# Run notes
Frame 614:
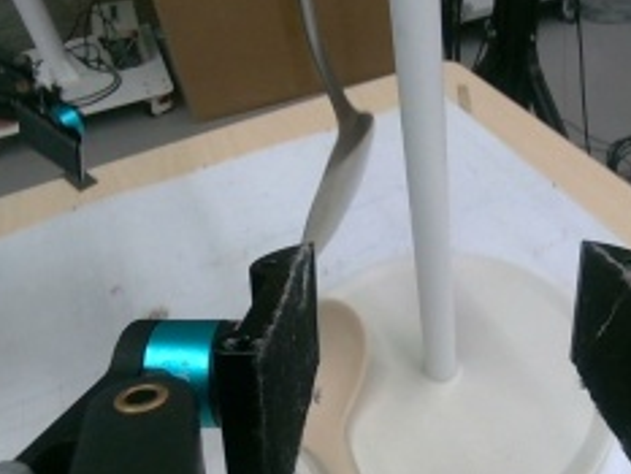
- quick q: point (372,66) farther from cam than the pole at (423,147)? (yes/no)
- Yes.
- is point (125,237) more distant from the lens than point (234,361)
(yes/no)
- Yes.
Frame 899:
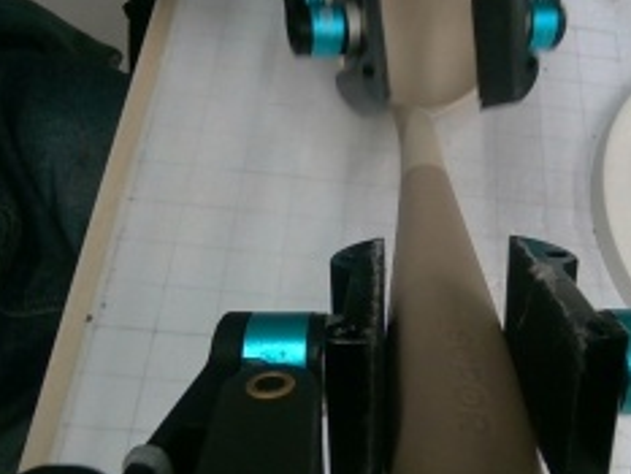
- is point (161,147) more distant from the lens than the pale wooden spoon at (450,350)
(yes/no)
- Yes.
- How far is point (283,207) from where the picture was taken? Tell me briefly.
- About 0.270 m from the camera.
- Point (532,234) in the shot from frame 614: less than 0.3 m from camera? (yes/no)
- No.
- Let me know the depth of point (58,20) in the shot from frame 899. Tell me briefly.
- Looks like 0.477 m.
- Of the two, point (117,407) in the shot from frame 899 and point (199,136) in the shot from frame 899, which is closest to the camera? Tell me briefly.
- Looks like point (117,407) in the shot from frame 899.
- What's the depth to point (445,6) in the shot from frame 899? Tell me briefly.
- Roughly 0.256 m from the viewpoint.
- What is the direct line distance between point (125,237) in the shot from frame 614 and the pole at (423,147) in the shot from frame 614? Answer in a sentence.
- I'd say 0.346 m.
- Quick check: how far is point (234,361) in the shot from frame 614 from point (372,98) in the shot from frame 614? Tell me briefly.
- About 0.635 m apart.
